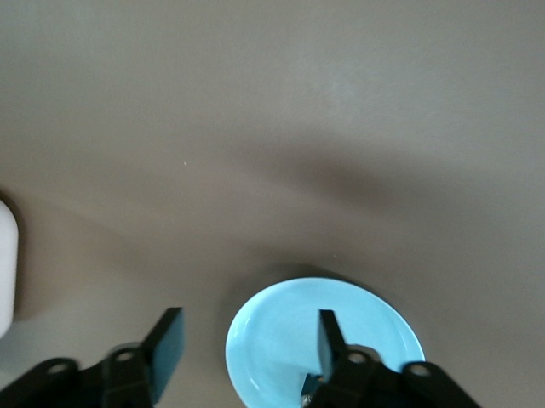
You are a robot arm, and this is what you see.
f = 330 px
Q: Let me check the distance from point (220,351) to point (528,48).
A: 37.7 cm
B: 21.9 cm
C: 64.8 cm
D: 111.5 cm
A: A: 37.7 cm
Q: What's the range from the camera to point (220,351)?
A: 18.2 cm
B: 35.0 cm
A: B: 35.0 cm
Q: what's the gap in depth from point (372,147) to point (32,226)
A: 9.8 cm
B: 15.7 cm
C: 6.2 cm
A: A: 9.8 cm
